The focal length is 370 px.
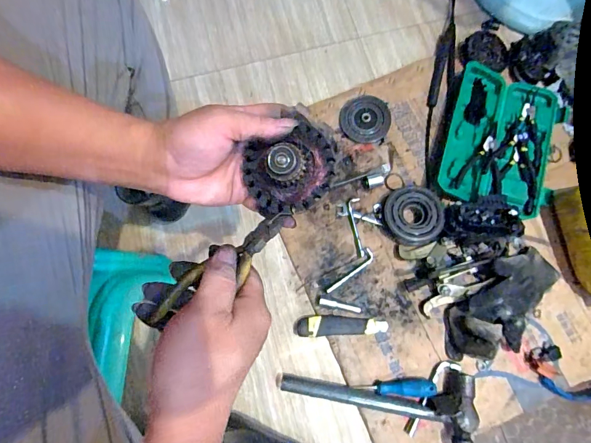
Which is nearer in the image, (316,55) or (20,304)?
(20,304)

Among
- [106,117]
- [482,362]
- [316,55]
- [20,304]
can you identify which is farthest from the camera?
[316,55]

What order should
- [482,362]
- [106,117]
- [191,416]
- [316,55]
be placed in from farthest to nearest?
[316,55] > [482,362] > [106,117] > [191,416]

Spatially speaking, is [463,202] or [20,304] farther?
[463,202]

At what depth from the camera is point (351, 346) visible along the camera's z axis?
2.245 feet

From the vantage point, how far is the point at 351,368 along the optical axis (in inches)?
26.40

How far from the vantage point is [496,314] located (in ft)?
2.213

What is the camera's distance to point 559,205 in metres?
0.721

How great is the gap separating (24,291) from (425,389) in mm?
599

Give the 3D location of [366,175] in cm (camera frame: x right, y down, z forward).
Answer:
(14.4, -9.3, 75.3)

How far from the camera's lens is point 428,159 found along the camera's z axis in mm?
777

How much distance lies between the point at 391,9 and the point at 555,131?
459mm

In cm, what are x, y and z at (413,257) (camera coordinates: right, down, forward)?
(22.3, 6.8, 70.2)

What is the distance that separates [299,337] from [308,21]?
71.0 centimetres

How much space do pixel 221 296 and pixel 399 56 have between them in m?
0.808

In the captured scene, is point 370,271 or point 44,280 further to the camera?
point 370,271

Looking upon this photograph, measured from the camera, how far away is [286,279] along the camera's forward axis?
2.363ft

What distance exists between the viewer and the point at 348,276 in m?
0.705

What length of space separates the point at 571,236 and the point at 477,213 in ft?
0.675

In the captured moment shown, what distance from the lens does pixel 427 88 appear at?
808 mm

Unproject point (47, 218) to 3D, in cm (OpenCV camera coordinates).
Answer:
(-22.9, -0.3, 34.3)

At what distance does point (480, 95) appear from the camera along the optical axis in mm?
777

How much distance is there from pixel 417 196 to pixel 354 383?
363 mm
